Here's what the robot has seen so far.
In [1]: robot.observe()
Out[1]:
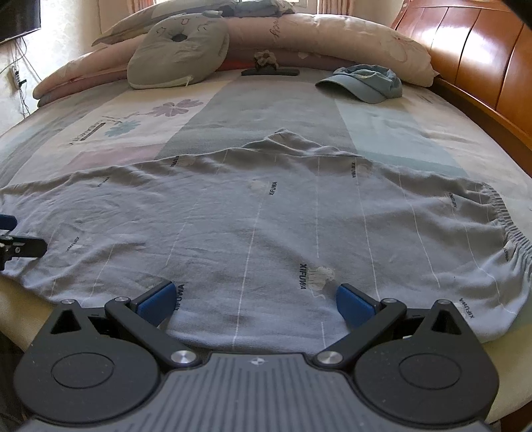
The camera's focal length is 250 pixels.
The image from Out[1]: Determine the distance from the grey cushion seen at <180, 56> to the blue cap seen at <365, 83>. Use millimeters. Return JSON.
{"result_mm": 475}
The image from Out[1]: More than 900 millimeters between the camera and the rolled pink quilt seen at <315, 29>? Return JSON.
{"result": false}
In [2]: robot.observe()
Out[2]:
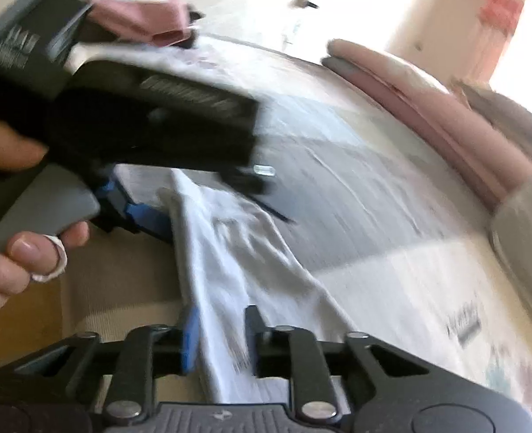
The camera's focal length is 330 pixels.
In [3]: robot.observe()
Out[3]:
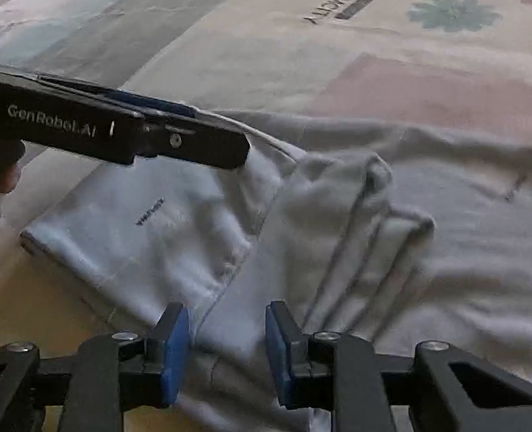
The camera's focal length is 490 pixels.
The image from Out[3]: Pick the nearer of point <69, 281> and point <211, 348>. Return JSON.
{"result": "point <211, 348>"}
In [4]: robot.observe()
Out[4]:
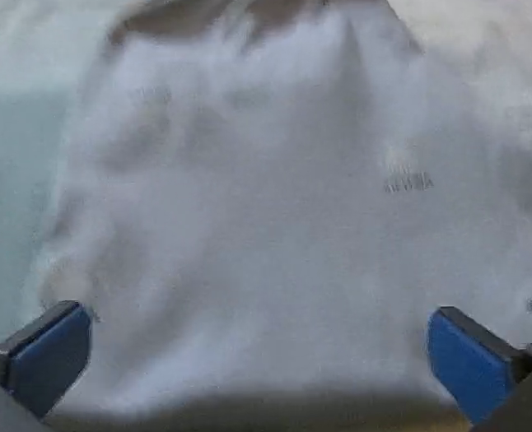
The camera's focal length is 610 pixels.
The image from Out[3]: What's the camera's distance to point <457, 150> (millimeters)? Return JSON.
{"result_mm": 204}
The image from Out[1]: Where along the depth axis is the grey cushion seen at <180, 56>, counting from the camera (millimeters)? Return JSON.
{"result_mm": 525}
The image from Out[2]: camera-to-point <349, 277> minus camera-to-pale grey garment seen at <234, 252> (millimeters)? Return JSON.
{"result_mm": 40}
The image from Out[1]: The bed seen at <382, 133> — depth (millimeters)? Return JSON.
{"result_mm": 322}
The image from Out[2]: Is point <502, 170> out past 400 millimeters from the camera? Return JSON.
{"result": true}
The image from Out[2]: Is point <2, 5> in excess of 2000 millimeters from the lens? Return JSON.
{"result": false}
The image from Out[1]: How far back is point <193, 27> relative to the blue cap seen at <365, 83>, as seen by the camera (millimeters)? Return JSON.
{"result_mm": 96}
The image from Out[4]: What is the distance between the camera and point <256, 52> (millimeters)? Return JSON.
{"result_mm": 315}
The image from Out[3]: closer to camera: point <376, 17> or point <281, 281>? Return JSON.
{"result": "point <281, 281>"}
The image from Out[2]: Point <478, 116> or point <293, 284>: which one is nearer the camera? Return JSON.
{"result": "point <293, 284>"}
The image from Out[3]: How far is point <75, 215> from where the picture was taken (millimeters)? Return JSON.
{"result_mm": 247}
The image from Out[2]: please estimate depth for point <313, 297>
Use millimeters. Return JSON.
{"result_mm": 247}
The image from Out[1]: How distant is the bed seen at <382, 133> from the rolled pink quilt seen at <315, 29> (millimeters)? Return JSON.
{"result_mm": 562}
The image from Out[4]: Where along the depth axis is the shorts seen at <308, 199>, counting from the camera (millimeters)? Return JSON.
{"result_mm": 229}
